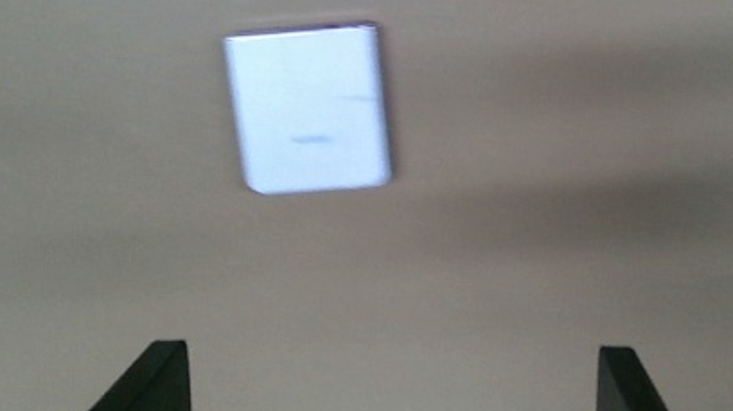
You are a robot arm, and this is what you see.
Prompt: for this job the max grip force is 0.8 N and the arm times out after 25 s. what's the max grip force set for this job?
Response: the max grip force is 0.8 N.

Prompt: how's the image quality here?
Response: blurry, grainy and a bit dim

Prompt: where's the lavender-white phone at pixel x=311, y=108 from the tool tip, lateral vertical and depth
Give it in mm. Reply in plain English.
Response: Should be 57 millimeters to the left, 37 millimeters up and 204 millimeters forward.

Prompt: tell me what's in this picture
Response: a pale, flat object with rounded corners sits on a plain brownish surface, with two dark gripper tips poking in at the bottom.

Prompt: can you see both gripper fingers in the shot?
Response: yes, both of them are partly in view.

